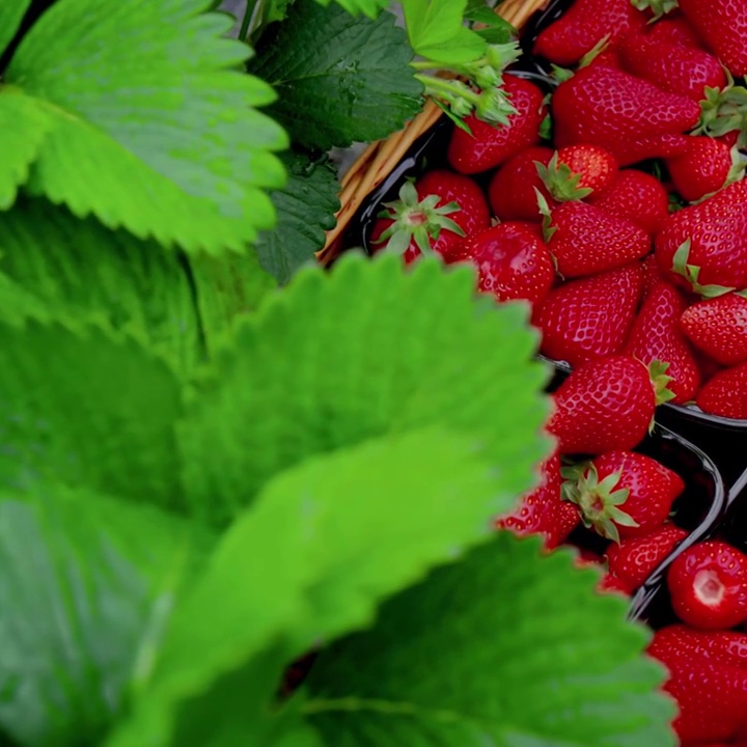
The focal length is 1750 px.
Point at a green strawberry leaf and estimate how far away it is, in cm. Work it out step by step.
Pixel: (480, 634)
Edge pixels: (306, 680), (656, 663)
Size in the image = sqrt((656 - 306)**2 + (680 - 663)**2) = 350 px
Actual size ~ 6.0 cm
Depth = focal length * actual size / size in the image = 1750 * 6.0 / 350 = 30.0 cm
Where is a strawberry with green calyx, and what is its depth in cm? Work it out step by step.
Pixel: (621, 493)
Edge pixels: (563, 490), (682, 493)
Size in the image = sqrt((682 - 563)**2 + (493 - 490)**2) = 119 px
Actual size ~ 3.3 cm
Depth = focal length * actual size / size in the image = 1750 * 3.3 / 119 = 48.5 cm
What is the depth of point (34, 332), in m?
0.300
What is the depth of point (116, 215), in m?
0.326
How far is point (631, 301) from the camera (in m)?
0.520
